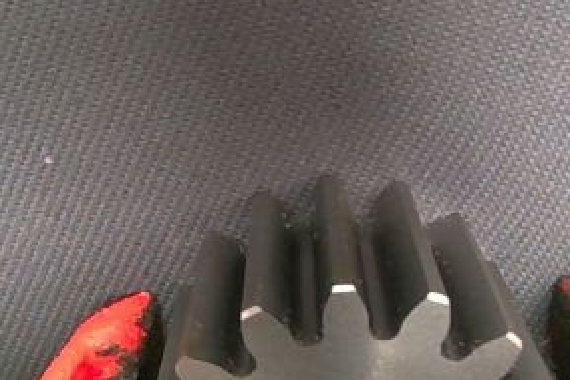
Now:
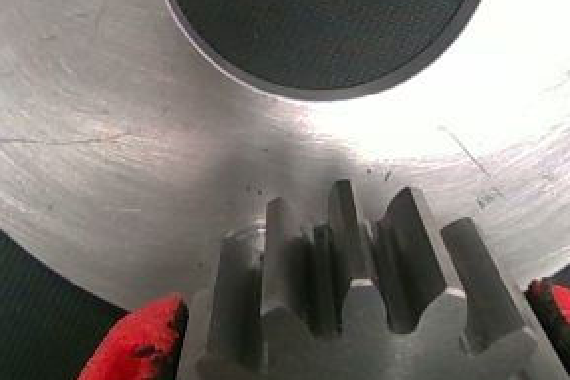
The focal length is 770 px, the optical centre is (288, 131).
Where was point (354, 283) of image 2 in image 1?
on the gripper
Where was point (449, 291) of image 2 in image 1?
on the gripper
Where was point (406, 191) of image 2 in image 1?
on the gripper
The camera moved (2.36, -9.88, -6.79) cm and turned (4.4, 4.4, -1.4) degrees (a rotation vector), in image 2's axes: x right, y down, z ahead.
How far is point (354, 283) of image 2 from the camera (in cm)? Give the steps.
Same point in image 1: it moves with the camera, so can't triangulate
Estimated depth ≈ 7.0 cm
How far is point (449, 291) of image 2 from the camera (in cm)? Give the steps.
Same point in image 1: it moves with the camera, so can't triangulate
Estimated depth ≈ 7.0 cm
